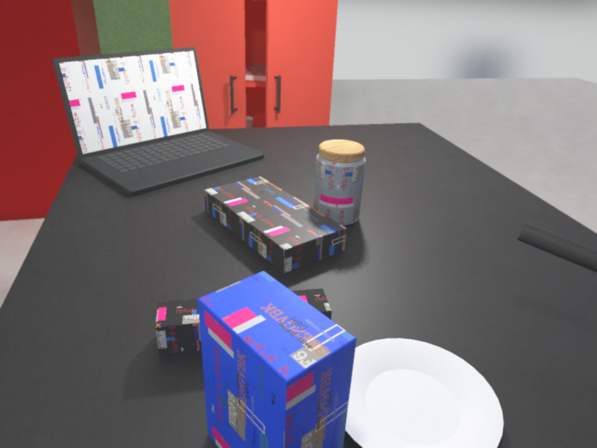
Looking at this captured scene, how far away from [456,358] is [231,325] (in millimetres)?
285

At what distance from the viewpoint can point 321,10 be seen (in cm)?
164.4

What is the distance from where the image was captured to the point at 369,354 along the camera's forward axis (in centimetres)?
50.6

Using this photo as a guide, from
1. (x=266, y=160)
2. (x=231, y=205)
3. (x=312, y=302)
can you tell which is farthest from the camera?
(x=266, y=160)

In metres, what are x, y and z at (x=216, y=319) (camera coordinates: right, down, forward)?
(-0.059, 0.068, 0.340)

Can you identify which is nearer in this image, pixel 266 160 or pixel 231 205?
pixel 231 205

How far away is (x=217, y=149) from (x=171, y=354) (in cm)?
63.4

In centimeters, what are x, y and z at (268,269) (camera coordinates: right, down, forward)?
(-4.3, 6.4, 66.6)

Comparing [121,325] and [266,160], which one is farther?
[266,160]

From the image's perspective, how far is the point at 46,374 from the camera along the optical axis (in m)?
0.480

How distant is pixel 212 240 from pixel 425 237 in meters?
0.341

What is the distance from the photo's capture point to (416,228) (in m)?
0.793

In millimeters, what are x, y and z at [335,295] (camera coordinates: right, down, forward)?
(48, 93, 618)

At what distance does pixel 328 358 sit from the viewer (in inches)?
12.13

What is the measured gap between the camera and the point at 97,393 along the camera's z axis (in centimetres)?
46.1

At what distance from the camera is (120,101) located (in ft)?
3.338

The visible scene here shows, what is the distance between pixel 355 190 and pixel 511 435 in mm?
419

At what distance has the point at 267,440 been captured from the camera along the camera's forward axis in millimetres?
332

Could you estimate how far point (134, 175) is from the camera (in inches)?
35.91

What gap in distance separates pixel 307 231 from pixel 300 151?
464 mm

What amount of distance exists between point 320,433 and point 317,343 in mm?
75

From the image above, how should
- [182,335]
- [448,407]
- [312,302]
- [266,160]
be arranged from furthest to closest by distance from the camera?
[266,160]
[312,302]
[182,335]
[448,407]

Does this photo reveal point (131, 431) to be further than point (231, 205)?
No
